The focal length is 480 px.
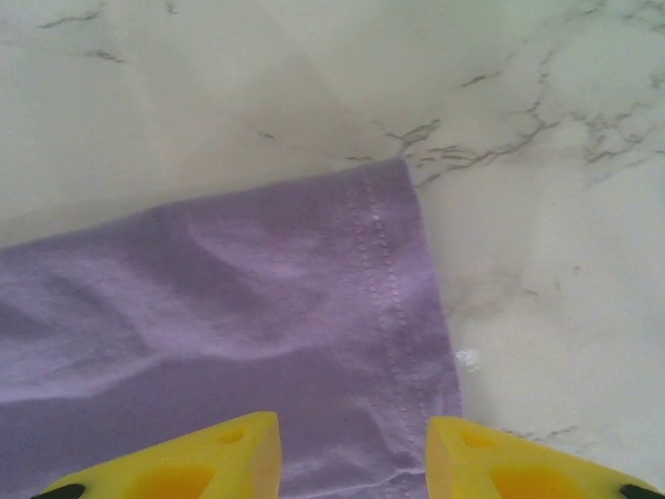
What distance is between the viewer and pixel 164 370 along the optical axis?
16.0 centimetres

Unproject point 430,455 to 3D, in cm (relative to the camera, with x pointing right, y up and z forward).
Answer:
(1.9, -3.9, 9.0)

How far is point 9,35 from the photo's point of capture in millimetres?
141

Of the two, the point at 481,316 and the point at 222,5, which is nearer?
the point at 222,5

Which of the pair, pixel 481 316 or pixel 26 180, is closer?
pixel 26 180

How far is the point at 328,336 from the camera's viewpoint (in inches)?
6.46

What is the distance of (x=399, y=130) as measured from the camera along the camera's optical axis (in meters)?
0.16

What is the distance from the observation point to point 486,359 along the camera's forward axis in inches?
6.76

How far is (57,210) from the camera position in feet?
0.49

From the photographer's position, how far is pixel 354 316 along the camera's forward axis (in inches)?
6.46

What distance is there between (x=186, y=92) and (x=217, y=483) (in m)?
0.12

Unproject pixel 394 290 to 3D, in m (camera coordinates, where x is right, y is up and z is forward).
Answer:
(0.022, -0.014, 0.164)

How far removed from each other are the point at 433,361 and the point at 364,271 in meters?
0.04

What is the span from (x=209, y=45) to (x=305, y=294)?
83mm

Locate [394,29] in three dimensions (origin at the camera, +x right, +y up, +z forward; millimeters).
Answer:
(20, 70, 152)

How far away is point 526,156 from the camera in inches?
6.39

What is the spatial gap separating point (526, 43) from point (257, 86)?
0.295 ft

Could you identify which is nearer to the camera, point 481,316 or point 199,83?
point 199,83

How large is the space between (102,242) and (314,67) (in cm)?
8.6

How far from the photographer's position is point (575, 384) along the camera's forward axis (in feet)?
0.58
